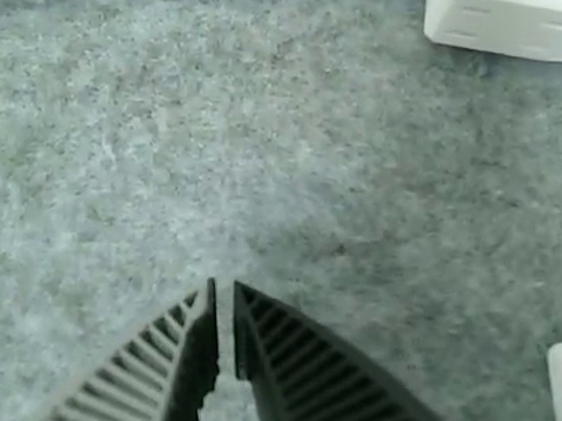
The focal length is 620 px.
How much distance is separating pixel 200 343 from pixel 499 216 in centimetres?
9.6

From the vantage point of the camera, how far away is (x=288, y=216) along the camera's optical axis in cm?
17.2

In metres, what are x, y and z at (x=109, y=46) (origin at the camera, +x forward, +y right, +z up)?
(0.182, -0.050, 0.048)

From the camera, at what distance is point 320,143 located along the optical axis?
0.176 meters

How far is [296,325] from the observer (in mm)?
116

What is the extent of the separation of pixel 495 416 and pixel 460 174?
0.212 ft

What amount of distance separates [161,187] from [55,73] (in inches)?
1.84

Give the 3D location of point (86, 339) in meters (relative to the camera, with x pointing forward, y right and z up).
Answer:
(0.167, -0.052, -0.034)

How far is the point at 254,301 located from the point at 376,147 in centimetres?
7.1

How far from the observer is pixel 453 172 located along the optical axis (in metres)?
0.174

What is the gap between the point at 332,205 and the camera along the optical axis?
17.3 centimetres

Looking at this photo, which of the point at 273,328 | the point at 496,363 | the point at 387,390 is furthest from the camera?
the point at 496,363

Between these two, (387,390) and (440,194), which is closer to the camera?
(387,390)

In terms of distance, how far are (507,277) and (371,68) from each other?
0.230 ft

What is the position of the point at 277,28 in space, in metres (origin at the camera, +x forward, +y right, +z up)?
(0.182, -0.001, 0.054)

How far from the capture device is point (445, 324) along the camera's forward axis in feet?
0.549

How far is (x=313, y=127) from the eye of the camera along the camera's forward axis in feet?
0.579

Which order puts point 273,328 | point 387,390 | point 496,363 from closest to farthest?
point 387,390 → point 273,328 → point 496,363

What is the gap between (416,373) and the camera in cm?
16.5

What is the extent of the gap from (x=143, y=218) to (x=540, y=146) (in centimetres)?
11.3

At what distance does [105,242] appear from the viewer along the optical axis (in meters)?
0.172

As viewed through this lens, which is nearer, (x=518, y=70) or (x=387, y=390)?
(x=387, y=390)
